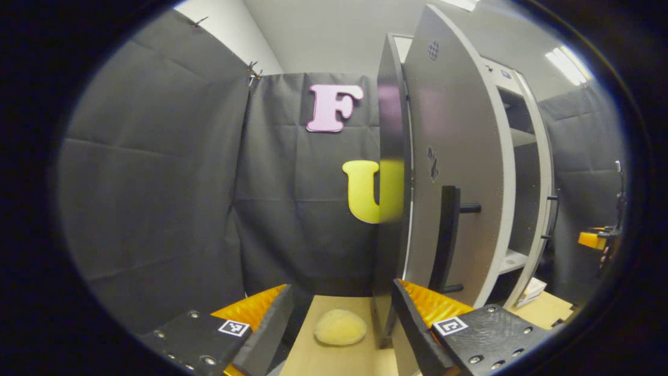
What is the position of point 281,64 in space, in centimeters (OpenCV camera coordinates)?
(-75.2, -199.5, 211.3)

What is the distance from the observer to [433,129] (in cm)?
28.8

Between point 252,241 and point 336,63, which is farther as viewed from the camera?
point 336,63

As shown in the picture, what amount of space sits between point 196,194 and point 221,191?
14.7cm

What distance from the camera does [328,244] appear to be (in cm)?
87.9

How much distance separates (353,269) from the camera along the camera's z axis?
2.861 feet

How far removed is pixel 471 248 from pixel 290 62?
2929mm

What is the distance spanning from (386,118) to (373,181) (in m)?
0.389

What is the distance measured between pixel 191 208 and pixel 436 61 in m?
0.858

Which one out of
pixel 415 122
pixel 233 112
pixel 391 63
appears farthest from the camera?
pixel 233 112

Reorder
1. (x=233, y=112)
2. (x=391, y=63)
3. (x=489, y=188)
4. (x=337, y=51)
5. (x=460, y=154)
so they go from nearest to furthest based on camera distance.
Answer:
(x=489, y=188), (x=460, y=154), (x=391, y=63), (x=233, y=112), (x=337, y=51)

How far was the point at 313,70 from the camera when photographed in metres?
2.308

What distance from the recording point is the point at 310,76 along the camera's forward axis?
0.962 metres

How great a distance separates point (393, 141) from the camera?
0.493m

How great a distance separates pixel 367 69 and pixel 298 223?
260.4cm

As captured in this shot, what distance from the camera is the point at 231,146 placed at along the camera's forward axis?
32.52 inches

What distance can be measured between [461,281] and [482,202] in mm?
117

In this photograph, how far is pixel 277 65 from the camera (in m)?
1.988

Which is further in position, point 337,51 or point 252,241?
point 337,51

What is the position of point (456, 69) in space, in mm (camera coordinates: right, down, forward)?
(165, -183, 170)

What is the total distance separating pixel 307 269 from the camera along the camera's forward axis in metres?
0.867

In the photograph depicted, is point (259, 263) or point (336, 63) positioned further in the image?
point (336, 63)

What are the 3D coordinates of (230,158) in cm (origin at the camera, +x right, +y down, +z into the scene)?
(-50.2, -16.0, 82.6)
